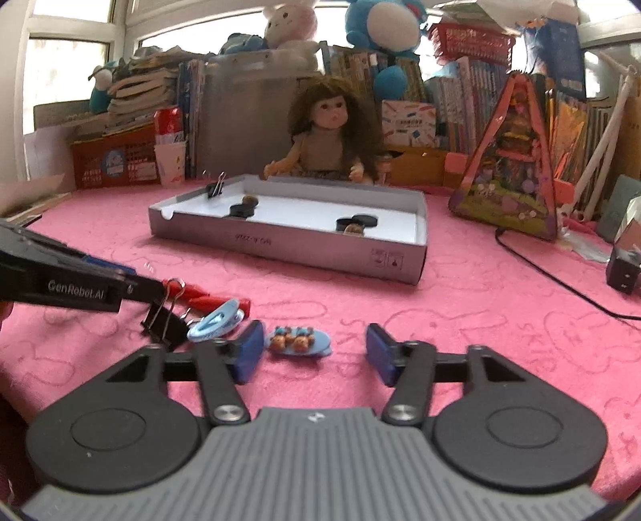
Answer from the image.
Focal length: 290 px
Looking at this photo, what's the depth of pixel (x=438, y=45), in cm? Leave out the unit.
53.3
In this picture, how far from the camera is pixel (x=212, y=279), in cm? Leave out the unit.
24.0
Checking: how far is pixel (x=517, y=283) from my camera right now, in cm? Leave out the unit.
24.3
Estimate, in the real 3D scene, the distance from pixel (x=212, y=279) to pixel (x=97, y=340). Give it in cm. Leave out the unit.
11.0
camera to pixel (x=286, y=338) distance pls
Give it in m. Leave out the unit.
0.161
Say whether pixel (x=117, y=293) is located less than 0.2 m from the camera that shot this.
yes
